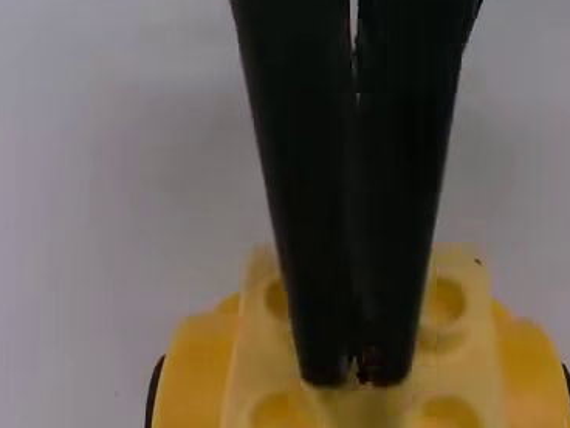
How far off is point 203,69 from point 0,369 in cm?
10.1

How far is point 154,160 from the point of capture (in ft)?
0.522

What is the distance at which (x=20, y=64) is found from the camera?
191 millimetres

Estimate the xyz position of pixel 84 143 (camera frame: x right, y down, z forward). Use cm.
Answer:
(-5.1, -1.8, 16.5)

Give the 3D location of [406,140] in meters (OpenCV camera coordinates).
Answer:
(0.010, -0.006, 0.050)

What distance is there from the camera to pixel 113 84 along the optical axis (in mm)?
182

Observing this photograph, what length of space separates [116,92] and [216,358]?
0.121m

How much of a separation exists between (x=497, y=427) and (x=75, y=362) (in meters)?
0.089

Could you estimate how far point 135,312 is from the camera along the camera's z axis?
12.8 centimetres

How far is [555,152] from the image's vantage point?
153 mm

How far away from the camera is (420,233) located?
0.173 feet

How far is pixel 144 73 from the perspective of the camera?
184mm

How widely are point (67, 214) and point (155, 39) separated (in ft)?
0.239

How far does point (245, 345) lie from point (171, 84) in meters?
0.125

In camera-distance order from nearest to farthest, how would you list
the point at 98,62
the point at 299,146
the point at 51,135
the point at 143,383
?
the point at 299,146
the point at 143,383
the point at 51,135
the point at 98,62

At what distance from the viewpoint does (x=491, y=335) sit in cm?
6.7

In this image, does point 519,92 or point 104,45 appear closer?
point 519,92

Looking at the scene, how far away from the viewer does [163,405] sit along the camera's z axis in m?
0.074

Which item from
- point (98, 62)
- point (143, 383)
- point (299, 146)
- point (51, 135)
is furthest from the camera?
point (98, 62)

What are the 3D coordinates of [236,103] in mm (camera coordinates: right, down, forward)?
(-13, -30, 173)

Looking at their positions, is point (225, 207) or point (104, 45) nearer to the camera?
point (225, 207)

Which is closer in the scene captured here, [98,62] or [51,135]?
[51,135]
